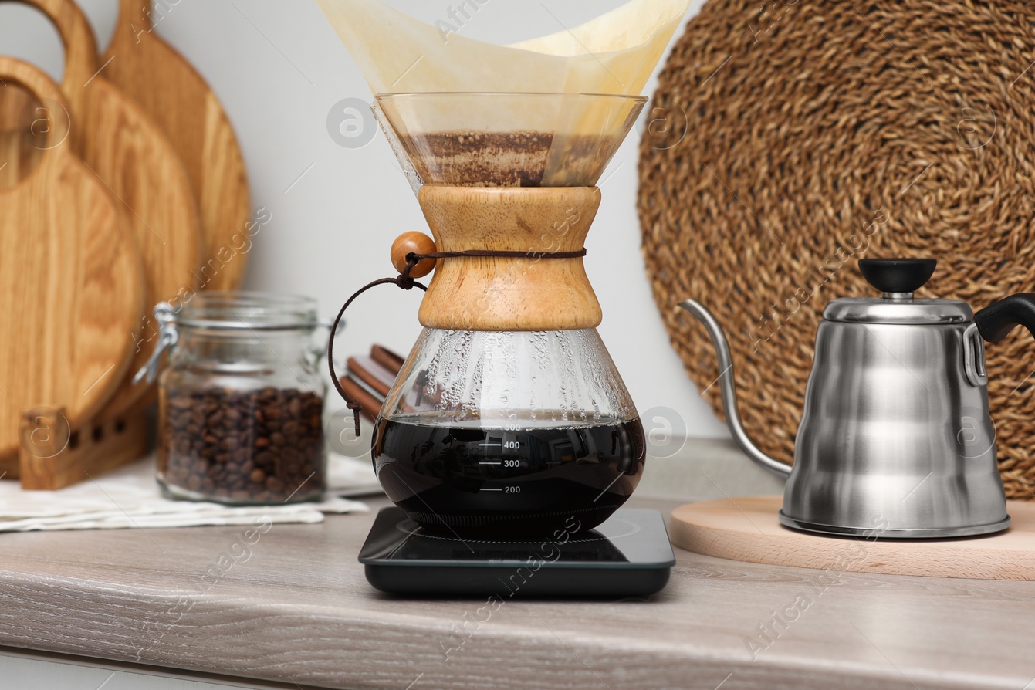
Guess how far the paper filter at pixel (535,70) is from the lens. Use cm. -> 82.1cm
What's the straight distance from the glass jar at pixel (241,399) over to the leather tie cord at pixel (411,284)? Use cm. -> 20.0cm
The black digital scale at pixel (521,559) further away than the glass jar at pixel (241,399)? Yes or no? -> no
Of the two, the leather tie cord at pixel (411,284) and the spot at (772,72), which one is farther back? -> the spot at (772,72)
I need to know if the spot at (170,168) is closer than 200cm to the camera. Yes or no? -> yes
